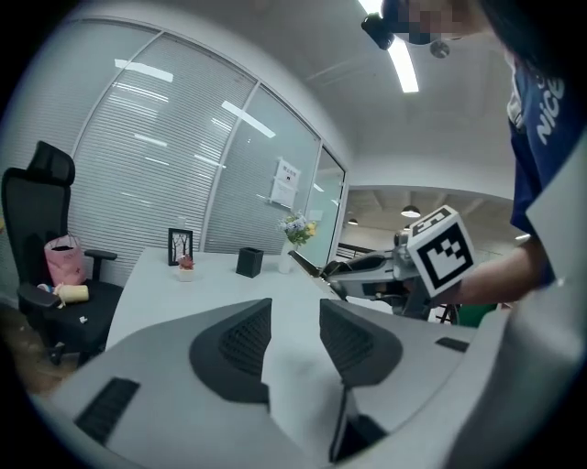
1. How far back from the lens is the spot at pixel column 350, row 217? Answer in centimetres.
Depth: 487.2 centimetres.
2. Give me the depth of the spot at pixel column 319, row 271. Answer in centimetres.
22.2 centimetres from the camera.
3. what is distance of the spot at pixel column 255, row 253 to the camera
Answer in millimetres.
Roughly 586 millimetres from the viewpoint.
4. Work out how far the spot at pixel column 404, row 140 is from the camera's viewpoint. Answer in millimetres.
About 1771 millimetres from the camera.
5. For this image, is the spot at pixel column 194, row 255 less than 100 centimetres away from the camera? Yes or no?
Yes.
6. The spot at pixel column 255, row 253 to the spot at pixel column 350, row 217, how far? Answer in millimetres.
Roughly 4876 millimetres.
